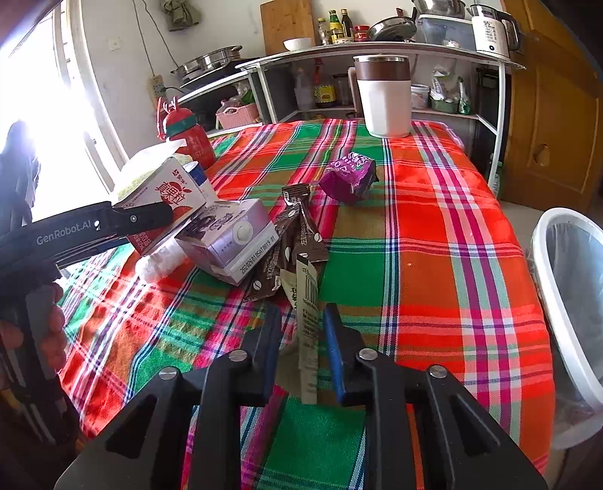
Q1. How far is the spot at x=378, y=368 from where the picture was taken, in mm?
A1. 68 mm

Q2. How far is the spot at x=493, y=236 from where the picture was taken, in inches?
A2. 5.5 in

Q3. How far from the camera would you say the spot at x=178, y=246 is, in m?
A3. 0.190 m

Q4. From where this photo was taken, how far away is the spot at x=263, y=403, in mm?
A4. 63 mm

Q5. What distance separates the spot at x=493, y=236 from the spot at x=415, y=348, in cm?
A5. 12.1 cm

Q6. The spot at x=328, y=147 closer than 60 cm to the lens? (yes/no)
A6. yes

